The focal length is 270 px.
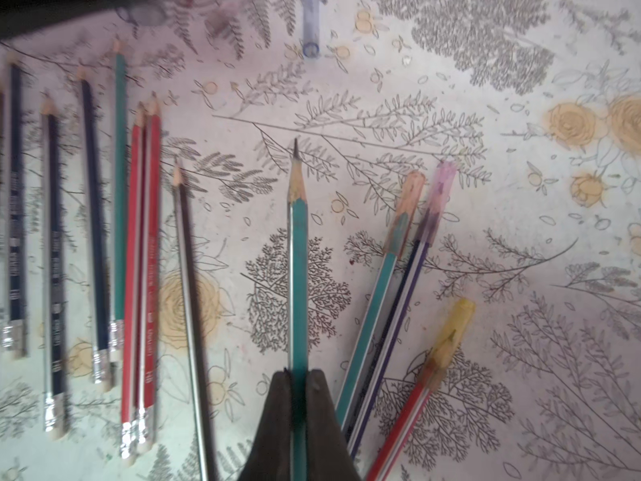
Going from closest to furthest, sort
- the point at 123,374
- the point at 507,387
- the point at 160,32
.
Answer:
the point at 123,374, the point at 507,387, the point at 160,32

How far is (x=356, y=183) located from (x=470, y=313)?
0.09 m

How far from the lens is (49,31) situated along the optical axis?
162mm

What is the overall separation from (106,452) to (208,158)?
15.3cm

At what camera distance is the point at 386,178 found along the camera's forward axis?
0.537 feet

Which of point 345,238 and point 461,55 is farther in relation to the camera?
point 461,55

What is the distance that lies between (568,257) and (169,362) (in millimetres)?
226

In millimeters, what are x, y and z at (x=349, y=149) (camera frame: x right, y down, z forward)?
(17, -51, 165)

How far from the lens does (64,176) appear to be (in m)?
0.15

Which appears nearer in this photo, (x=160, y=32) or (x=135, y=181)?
(x=135, y=181)

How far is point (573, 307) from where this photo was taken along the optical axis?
160 millimetres

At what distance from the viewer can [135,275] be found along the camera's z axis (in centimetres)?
13.6

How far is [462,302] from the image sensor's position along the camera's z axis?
6.04 inches

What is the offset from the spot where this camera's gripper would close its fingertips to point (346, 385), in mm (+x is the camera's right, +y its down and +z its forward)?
(21, 19, 45)

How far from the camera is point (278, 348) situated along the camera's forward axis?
0.14 meters

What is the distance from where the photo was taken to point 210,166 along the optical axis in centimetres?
15.6

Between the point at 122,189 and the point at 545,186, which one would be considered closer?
the point at 122,189

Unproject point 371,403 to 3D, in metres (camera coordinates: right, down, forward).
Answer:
(0.025, 0.076, 0.140)

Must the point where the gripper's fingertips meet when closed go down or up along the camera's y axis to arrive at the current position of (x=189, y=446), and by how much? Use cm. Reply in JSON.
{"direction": "down", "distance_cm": 4.7}

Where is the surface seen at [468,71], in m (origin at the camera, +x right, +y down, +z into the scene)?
(0.095, -0.103, 0.183)

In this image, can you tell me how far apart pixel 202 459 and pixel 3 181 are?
0.19 meters

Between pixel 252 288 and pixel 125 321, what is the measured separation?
0.07 meters

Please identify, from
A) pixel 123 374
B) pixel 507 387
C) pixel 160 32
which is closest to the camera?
pixel 123 374

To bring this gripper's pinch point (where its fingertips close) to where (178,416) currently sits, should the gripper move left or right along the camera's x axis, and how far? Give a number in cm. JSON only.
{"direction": "left", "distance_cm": 6.5}

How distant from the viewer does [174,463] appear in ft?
0.42

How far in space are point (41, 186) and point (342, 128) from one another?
18.4 cm

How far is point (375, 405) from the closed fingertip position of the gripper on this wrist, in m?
0.07
